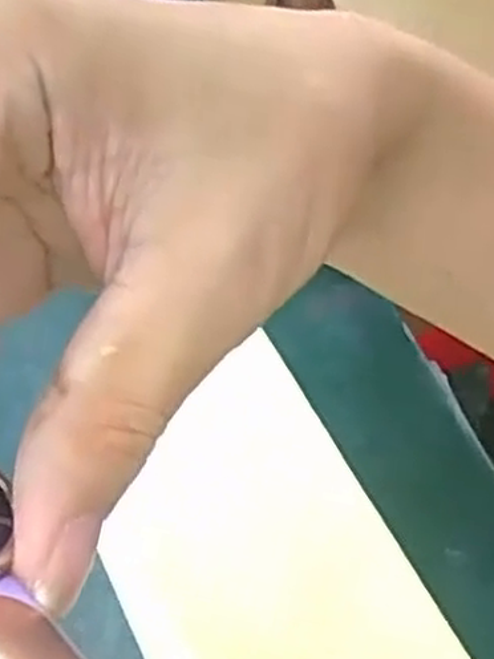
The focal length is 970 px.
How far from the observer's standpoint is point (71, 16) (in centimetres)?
15.8

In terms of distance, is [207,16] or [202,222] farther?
[207,16]

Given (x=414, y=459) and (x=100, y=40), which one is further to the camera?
(x=414, y=459)

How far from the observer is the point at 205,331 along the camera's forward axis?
6.37 inches

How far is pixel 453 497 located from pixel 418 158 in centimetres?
21.1

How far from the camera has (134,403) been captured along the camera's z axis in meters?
0.159

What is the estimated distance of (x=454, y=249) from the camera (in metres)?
0.241

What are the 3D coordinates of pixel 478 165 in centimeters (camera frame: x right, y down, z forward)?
(5.5, -3.9, 22.9)

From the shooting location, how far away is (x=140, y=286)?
0.160 m

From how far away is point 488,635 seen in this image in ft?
1.173

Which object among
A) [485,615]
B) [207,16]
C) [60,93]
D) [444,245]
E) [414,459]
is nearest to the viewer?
[60,93]

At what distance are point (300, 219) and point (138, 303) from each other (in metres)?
0.034

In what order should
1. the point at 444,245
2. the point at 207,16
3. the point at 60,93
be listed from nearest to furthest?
the point at 60,93
the point at 207,16
the point at 444,245

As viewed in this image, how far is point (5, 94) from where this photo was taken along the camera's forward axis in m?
0.147

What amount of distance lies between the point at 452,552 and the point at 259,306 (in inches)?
9.69

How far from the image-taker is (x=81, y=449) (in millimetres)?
156

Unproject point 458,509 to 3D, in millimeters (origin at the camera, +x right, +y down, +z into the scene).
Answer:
(88, 74, 393)

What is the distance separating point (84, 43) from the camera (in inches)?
6.24

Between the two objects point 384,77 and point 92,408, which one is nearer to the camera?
point 92,408

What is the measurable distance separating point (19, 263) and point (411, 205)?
0.304 ft

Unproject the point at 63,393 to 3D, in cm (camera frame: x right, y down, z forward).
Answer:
(-3.0, 1.0, 15.7)

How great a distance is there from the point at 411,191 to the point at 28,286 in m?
0.091

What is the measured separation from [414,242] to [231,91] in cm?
8.1
